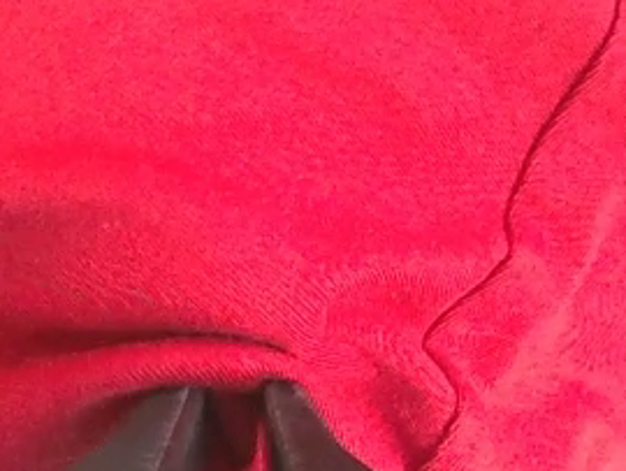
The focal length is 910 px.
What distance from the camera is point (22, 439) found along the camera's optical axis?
0.135 m

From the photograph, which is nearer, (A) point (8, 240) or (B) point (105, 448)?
(B) point (105, 448)

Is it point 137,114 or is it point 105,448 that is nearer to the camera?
point 105,448

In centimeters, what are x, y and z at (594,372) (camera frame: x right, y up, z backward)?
(5.2, -2.6, -17.2)

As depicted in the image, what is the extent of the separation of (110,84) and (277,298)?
0.136 feet

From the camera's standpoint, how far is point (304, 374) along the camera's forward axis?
14.7cm

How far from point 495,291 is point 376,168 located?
0.100ft

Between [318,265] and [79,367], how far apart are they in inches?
1.60

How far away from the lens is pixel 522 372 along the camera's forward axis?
6.51 inches

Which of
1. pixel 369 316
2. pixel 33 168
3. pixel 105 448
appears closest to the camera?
pixel 105 448

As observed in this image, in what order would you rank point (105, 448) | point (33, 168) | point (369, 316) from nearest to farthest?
point (105, 448) → point (33, 168) → point (369, 316)

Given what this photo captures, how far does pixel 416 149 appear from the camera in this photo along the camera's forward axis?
0.154 meters

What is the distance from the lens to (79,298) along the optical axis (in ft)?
0.440

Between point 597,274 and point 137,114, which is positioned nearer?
point 137,114

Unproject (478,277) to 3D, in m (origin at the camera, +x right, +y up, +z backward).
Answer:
(0.028, -0.007, -0.159)

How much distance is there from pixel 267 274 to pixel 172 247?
0.052 ft

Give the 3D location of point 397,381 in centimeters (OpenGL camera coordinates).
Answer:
(1.4, -2.5, -15.3)

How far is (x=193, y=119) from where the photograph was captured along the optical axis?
0.458ft

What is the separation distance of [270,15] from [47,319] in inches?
2.29

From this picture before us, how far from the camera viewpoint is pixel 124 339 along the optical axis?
0.139 meters

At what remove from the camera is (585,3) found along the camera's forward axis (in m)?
0.163

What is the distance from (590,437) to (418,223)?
0.057m

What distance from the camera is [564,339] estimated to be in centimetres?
16.9
